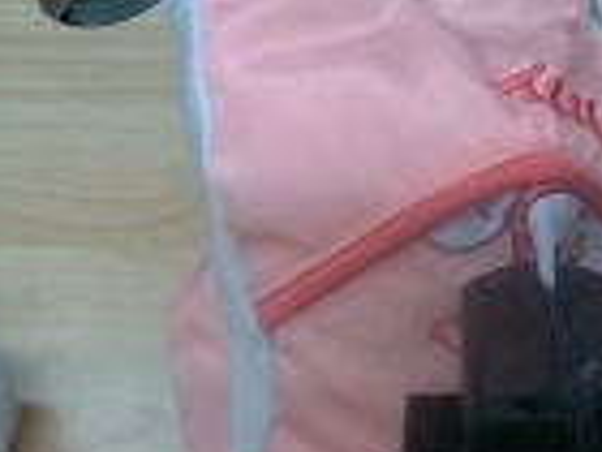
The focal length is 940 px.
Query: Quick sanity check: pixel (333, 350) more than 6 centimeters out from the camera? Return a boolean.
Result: True
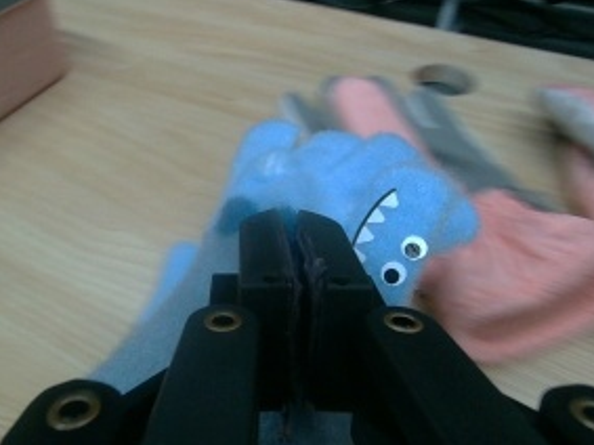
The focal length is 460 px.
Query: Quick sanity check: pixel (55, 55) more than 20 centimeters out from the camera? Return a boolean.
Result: True
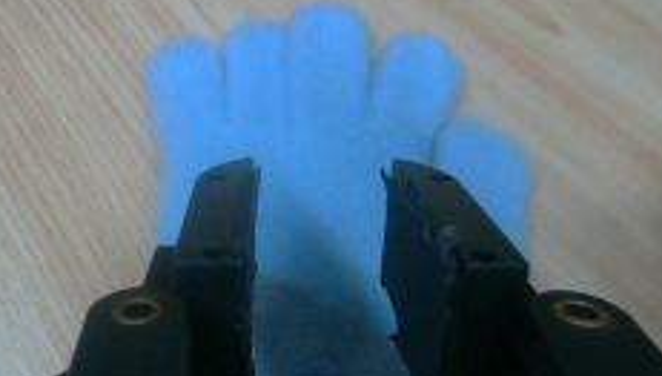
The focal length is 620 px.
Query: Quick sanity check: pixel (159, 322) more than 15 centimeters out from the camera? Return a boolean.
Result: False
